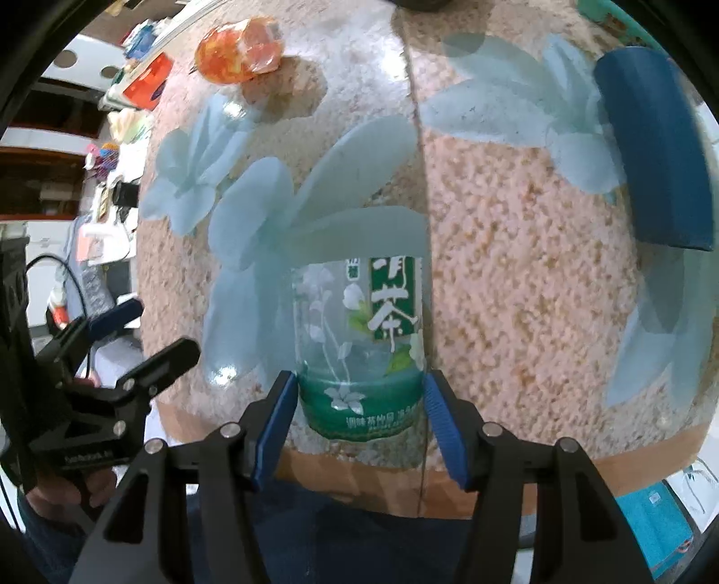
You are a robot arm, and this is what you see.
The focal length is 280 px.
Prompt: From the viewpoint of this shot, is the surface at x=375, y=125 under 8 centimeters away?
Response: no

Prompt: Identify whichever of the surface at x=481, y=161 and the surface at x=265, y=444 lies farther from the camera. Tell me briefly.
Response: That would be the surface at x=481, y=161.

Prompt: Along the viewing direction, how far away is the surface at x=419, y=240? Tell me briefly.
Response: Estimated at 14.8 centimeters.

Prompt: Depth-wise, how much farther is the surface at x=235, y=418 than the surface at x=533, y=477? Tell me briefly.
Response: The surface at x=235, y=418 is farther by 15.4 centimeters.

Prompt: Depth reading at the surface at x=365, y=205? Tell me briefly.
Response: 15.5 centimeters, roughly.

